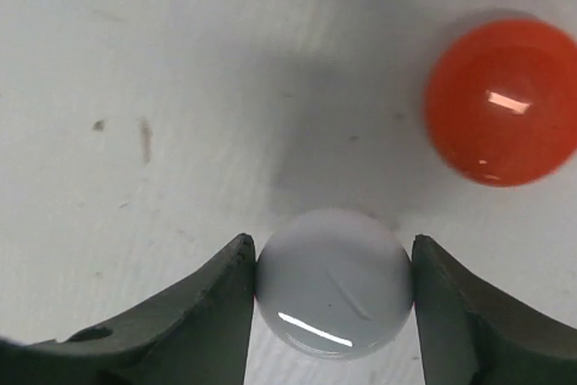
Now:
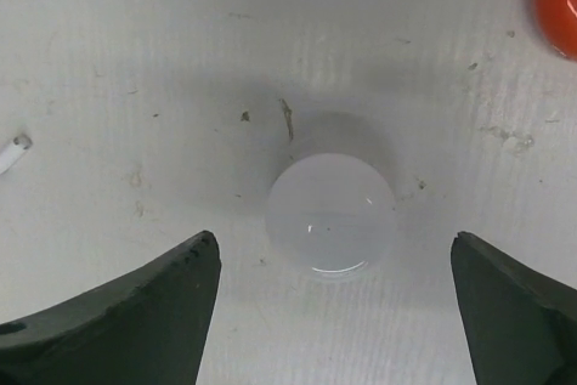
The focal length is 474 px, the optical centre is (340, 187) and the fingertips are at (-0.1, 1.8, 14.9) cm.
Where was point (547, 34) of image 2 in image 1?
[433, 141]
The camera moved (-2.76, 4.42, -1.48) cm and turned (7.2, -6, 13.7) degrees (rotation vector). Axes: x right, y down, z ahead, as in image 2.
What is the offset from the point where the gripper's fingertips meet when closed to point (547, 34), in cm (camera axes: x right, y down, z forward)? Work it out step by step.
Match in image 1: (433, 141)
Lens distortion: small
Without the rotation = (433, 141) rotated by (-7.2, 6, -13.7) degrees = (478, 173)
Parallax in y = 173 - 34 = 139 px
Pixels from centre = 173 - 187 = -14 px
Depth = (focal length * move down - pixels from centre * move ahead) / parallax = (474 * 4.42 - (-14) * (-1.48)) / 139 = (2095.08 - 20.72) / 139 = 2074.36 / 139 = 14.9 cm
Right of the camera = (x - centre x) * depth / focal length = (547 - 340) * 14.9 / 474 = 6.5 cm
Down from the camera = (y - centre y) * depth / focal length = (34 - 187) * 14.9 / 474 = -4.8 cm
Offset = (right, down, depth) - fingertips = (6.5, -4.8, 14.9) - (-0.1, 1.8, 14.9) = (6.6, -6.6, 0.0) cm
Between the fingers? no
